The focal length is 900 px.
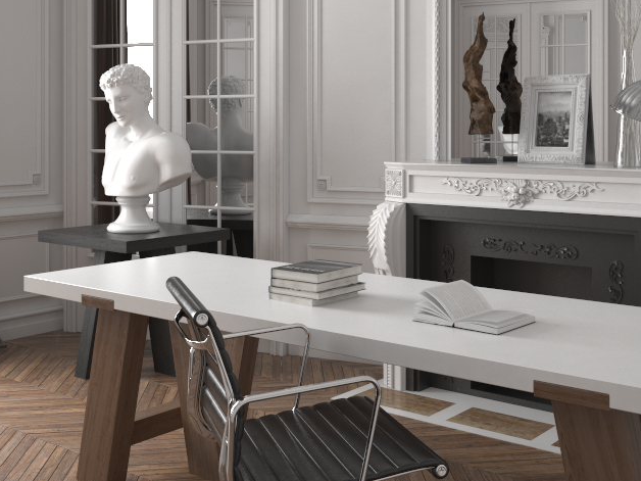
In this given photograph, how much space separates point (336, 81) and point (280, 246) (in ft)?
3.30

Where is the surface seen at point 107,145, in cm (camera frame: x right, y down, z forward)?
(-120, -53, 502)

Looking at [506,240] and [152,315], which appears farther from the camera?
[506,240]

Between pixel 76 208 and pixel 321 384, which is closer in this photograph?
pixel 321 384

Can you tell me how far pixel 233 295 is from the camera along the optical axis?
10.1ft

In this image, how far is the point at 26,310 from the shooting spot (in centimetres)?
578

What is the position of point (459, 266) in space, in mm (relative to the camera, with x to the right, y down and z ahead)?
(689, 121, 4544)

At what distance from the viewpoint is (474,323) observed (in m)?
2.57

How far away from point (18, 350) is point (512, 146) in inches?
122

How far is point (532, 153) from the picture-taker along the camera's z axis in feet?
14.5

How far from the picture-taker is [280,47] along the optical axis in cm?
511

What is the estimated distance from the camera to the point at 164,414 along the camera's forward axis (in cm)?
358

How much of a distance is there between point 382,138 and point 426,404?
148cm

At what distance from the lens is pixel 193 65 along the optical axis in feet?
17.6

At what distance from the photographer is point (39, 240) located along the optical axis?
16.3 feet

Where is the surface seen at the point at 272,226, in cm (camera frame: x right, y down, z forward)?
(-28, -8, 526)

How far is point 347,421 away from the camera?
8.00 ft

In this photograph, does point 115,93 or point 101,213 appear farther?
point 101,213

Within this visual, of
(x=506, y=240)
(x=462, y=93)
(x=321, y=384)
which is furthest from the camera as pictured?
(x=462, y=93)

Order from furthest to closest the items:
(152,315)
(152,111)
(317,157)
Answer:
(152,111)
(317,157)
(152,315)

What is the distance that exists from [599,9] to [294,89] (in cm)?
178

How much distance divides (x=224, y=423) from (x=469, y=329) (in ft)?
2.58

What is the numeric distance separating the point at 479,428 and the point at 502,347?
1806 mm
